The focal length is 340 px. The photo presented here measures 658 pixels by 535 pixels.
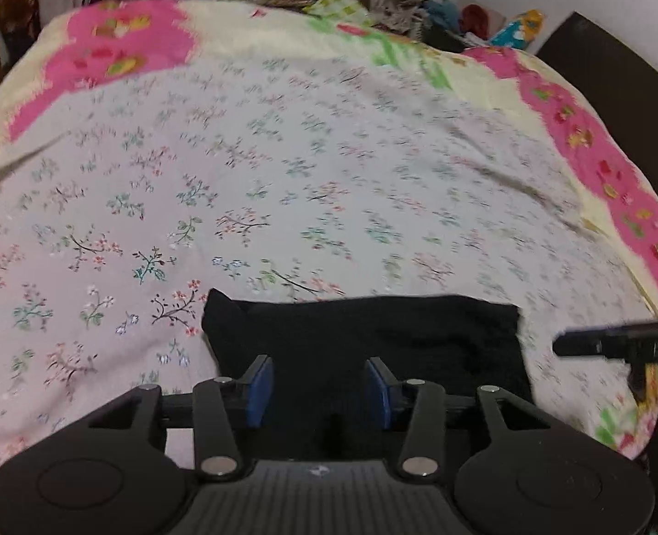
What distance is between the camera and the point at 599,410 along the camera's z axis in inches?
12.65

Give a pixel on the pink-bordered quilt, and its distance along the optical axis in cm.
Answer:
(591, 149), 77.6 cm

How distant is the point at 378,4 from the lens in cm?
145.6

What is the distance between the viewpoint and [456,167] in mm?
513

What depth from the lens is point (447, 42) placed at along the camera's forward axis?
4.546ft

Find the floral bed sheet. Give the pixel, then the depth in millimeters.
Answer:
[269, 172], 367 millimeters

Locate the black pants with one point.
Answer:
(407, 333)

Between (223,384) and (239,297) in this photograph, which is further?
(239,297)

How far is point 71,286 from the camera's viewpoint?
228 millimetres

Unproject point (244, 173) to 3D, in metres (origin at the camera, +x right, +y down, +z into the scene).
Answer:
(-0.091, -0.103, 0.355)

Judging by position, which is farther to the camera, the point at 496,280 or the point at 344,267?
the point at 496,280

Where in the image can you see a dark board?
(614, 80)

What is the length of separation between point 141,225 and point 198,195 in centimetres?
6.7

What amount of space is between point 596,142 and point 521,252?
2.498 ft

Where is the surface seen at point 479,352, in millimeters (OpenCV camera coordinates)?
(121, 67, 248)

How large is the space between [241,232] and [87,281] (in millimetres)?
148

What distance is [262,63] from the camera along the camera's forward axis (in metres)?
0.50

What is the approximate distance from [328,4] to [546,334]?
1672 millimetres

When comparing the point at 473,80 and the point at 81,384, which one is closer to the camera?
the point at 81,384

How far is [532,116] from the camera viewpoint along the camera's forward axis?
0.82m

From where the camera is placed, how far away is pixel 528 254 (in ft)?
1.45
